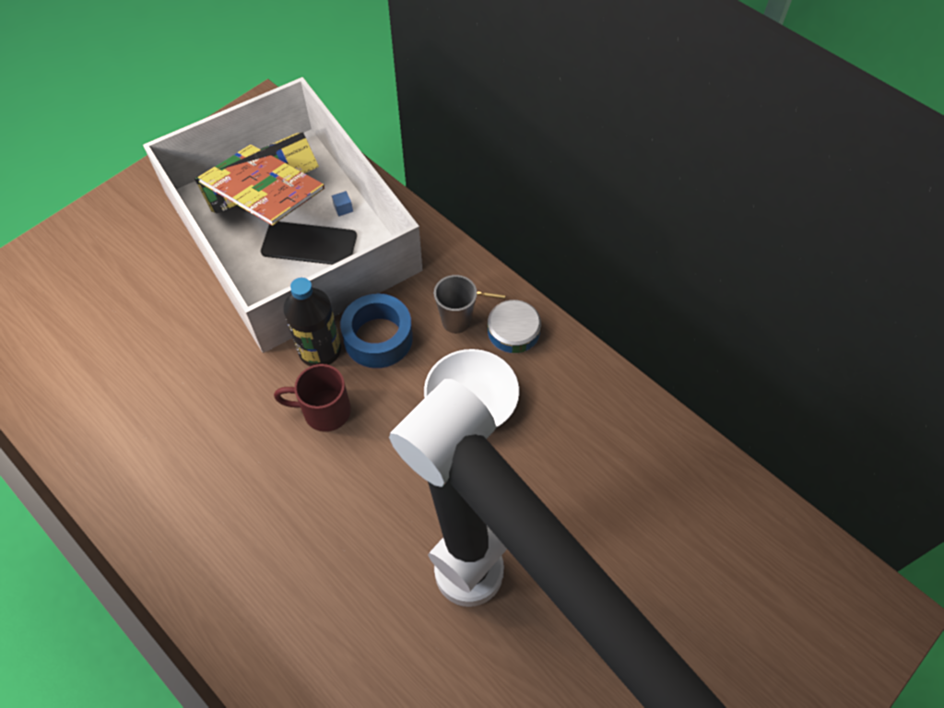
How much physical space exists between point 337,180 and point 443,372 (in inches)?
17.91

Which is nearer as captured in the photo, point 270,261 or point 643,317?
point 270,261

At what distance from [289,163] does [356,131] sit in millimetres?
1337

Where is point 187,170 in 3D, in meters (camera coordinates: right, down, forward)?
(-0.507, -0.328, 1.515)

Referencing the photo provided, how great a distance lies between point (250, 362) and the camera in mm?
1356

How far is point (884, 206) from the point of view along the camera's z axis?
1226 millimetres

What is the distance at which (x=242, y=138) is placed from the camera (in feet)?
5.028

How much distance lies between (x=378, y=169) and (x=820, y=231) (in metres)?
0.769

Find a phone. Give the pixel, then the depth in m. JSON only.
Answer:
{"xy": [308, 242], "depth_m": 1.463}

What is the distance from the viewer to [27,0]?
3.075 metres

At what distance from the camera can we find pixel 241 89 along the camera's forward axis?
284.7cm

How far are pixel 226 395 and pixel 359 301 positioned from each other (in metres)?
0.254

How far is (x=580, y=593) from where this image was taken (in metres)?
0.762

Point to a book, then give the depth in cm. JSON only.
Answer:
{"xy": [262, 185], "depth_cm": 140.6}

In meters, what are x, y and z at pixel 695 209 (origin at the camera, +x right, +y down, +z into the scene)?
(0.401, -0.259, 1.525)

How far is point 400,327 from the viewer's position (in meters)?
1.333

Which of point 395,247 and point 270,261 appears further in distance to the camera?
point 270,261

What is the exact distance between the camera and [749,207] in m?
1.424

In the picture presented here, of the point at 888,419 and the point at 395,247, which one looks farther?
the point at 888,419
